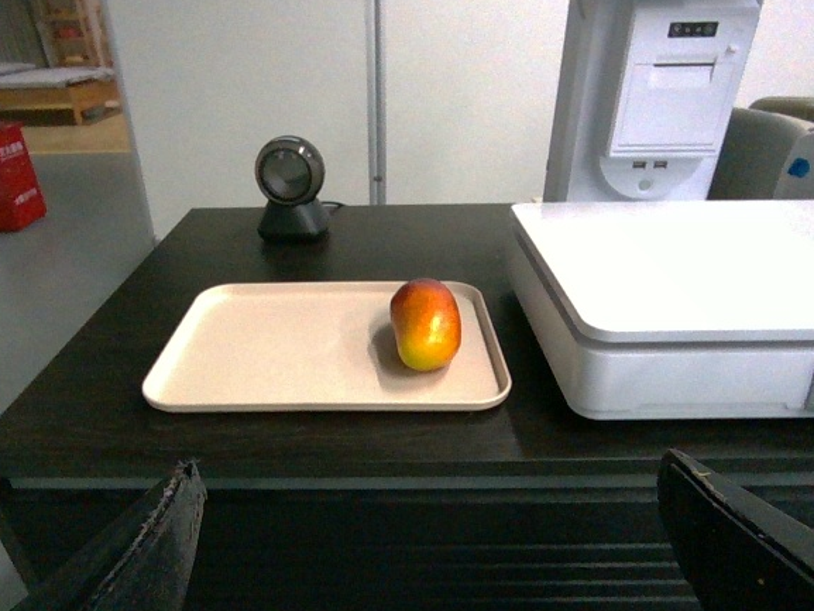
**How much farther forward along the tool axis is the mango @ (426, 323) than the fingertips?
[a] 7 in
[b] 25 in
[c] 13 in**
[c]

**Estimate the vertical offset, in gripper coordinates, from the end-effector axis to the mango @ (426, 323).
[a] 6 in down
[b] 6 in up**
[a]

